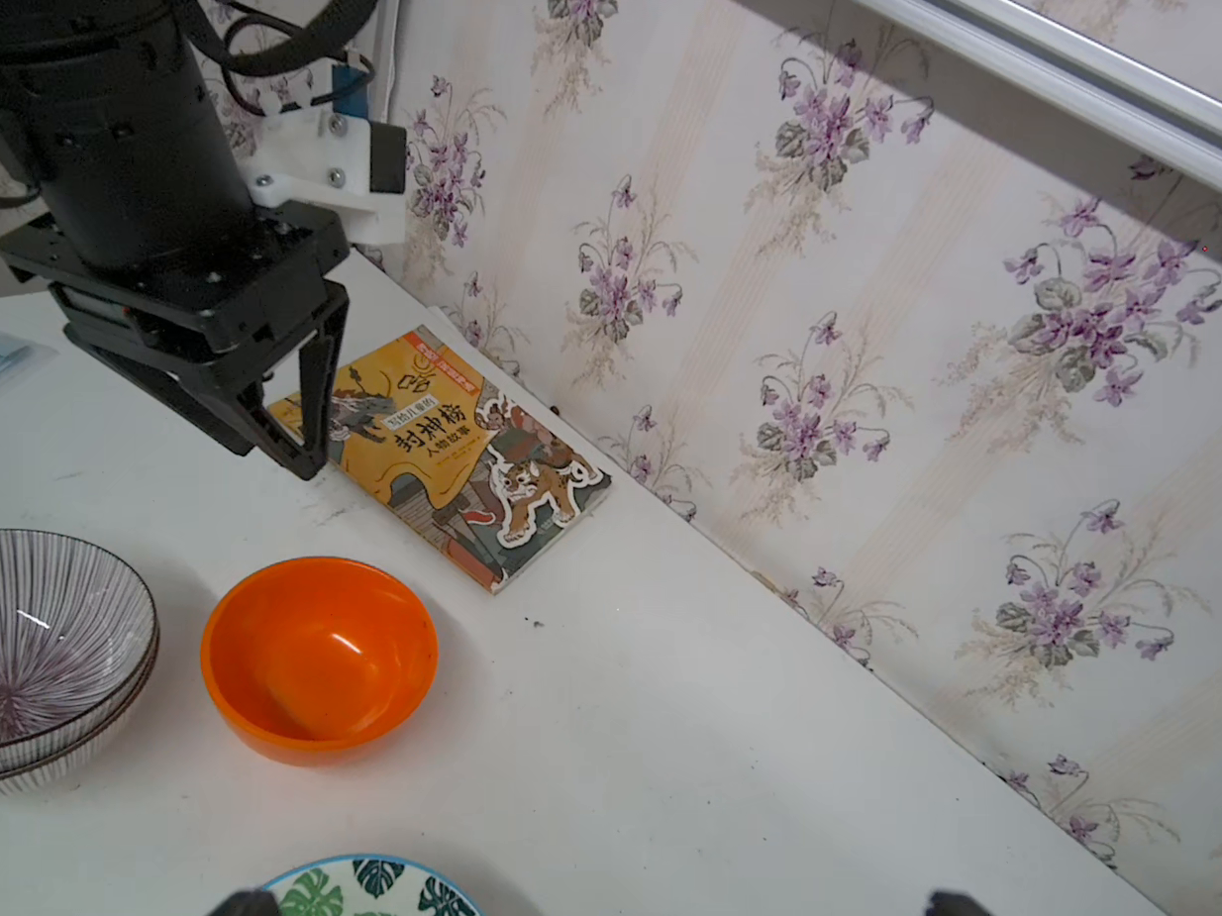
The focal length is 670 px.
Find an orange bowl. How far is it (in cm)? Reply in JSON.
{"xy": [318, 637], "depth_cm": 38.4}
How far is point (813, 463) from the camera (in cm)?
56.9
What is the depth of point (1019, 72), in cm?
37.8
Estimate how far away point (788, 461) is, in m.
0.580
